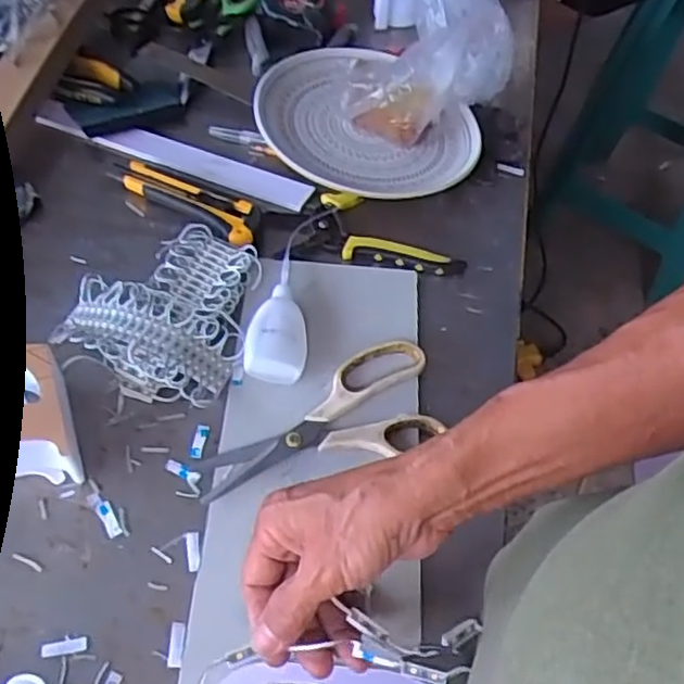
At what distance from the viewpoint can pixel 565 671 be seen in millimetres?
236

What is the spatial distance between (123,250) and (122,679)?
1.093 ft

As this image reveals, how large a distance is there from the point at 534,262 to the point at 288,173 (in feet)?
3.32

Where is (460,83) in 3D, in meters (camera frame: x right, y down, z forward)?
(0.111, -0.242, 0.685)

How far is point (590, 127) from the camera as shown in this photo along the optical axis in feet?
5.74

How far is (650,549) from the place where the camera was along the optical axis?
0.25m

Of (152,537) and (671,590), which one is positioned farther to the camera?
(152,537)

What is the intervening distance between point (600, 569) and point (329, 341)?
0.33 meters

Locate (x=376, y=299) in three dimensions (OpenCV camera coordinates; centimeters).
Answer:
(2.7, -3.4, 58.6)

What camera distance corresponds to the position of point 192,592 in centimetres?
45.1

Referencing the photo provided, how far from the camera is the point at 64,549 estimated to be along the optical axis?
18.14 inches

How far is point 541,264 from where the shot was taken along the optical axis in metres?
1.57

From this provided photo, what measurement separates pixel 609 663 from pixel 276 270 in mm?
415

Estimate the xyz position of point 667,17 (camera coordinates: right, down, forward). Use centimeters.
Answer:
(63.4, -63.2, 142.8)

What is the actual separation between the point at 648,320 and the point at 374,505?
166 mm

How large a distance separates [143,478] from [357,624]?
0.585 feet

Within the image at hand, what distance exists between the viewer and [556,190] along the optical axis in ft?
5.17

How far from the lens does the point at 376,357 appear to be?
0.55 meters

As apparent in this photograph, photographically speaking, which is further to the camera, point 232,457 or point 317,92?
point 317,92

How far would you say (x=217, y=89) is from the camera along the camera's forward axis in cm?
71.1

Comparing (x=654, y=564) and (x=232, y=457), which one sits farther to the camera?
(x=232, y=457)

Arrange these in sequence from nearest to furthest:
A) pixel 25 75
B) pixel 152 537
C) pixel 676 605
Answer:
pixel 676 605 → pixel 152 537 → pixel 25 75

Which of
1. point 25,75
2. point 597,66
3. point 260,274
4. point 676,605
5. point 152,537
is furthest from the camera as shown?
point 597,66
